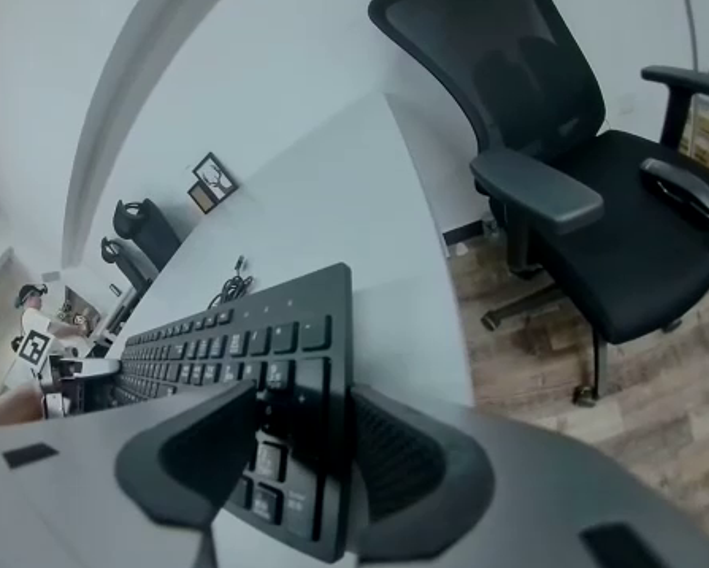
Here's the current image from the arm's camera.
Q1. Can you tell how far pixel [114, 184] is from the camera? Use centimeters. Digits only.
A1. 86.0

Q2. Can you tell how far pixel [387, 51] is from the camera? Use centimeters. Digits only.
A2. 52.9

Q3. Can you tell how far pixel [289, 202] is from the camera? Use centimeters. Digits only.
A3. 35.4

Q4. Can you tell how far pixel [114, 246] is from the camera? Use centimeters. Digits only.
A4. 116.5

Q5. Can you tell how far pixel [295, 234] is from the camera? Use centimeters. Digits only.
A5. 26.3

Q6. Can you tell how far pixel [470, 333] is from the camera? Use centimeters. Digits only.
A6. 82.6

